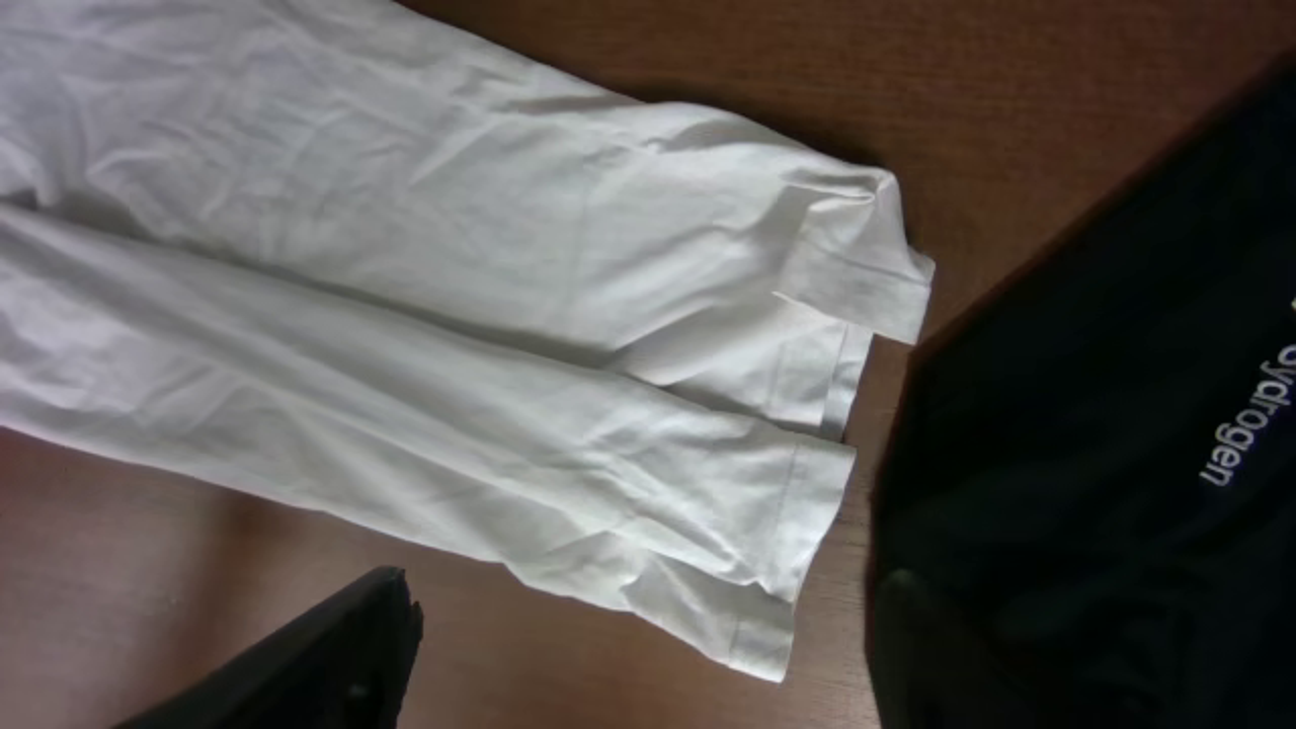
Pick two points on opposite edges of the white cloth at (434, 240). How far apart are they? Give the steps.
Real size ≈ 25.0 cm
Opposite edges: (342, 518), (498, 49)
Apparent size = √((498 − 342)² + (518 − 49)²) = 494 px
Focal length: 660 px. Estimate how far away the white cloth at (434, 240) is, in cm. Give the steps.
Depth = focal length × real size ÷ apparent size = 660 × 25.0 ÷ 494 = 33.4 cm
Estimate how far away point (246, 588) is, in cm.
37.4
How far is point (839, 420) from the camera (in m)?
0.30
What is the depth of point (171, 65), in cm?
32.9
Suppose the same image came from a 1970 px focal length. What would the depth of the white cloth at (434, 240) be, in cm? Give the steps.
Depth = focal length × real size ÷ apparent size = 1970 × 25.0 ÷ 494 = 99.7 cm
